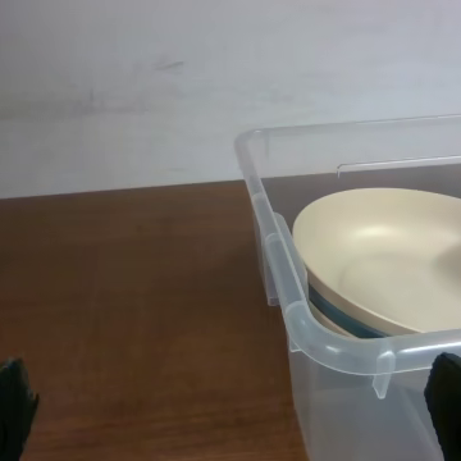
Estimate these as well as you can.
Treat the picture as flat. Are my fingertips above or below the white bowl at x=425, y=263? The fingertips appear below the white bowl at x=425, y=263 in the picture.
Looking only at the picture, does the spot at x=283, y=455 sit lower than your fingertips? Yep.
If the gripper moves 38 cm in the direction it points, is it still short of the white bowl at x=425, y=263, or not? Nope.
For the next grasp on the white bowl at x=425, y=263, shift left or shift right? Right for the white bowl at x=425, y=263.
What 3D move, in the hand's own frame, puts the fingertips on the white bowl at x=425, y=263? The gripper should go 17.0 cm right, 11.5 cm down and 24.8 cm forward.
